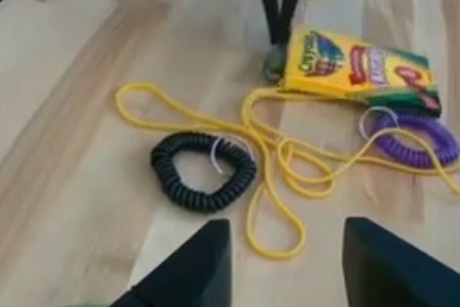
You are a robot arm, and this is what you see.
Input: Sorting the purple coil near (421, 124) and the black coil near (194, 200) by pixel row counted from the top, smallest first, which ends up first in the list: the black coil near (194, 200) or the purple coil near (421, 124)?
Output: the purple coil
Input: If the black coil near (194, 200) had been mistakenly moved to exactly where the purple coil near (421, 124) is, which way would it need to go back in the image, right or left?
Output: left
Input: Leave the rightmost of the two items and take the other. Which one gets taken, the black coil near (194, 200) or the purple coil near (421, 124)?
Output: the black coil
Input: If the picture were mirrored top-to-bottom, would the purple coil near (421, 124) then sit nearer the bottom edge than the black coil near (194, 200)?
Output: yes
